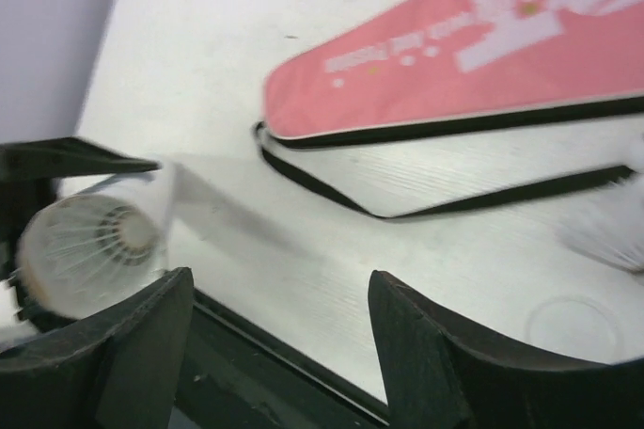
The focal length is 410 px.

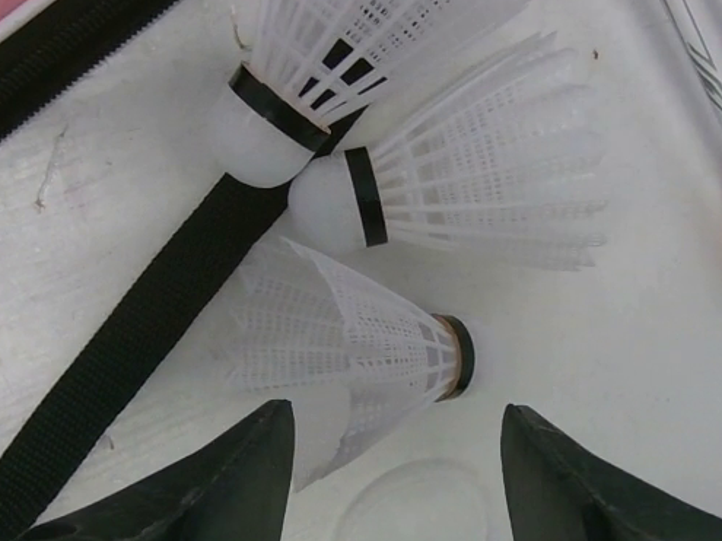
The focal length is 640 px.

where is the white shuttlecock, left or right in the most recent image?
Right.
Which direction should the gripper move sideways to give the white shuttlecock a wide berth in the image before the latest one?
Left.
